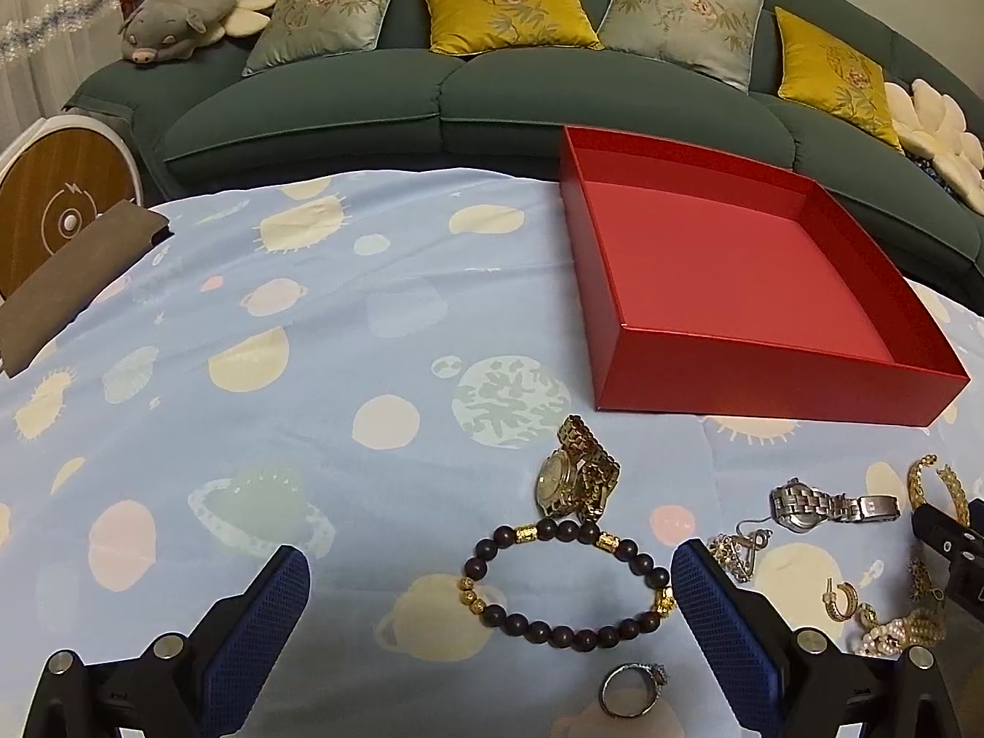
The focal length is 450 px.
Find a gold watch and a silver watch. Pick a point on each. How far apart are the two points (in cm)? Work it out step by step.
Gold watch: at (577, 479), depth ≈ 16.7 cm
Silver watch: at (800, 508), depth ≈ 16.2 cm
Offset across the image ≈ 10.4 cm
Depth offset = 16.7 − 16.2 = 0.5 cm
Total distance = √(offset across the image² + depth offset²) = √(10.4² + 0.5²) = 10.4 cm
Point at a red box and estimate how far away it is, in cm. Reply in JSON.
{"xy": [735, 291], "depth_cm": 25.0}
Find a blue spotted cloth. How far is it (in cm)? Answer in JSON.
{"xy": [346, 370], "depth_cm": 20.8}
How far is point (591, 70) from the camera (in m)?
0.683
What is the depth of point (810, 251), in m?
0.292
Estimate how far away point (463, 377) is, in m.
0.207
